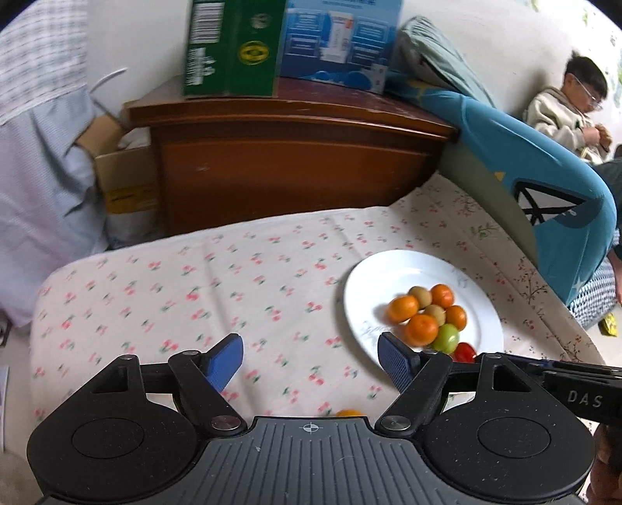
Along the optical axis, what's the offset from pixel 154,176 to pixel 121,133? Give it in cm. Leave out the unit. 19.9
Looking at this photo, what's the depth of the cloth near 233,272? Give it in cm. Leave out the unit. 31.8
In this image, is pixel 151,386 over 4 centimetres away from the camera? Yes
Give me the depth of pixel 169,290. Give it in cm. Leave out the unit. 28.5
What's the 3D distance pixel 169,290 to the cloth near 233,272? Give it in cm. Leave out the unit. 7.6
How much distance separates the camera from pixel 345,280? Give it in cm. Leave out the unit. 34.2
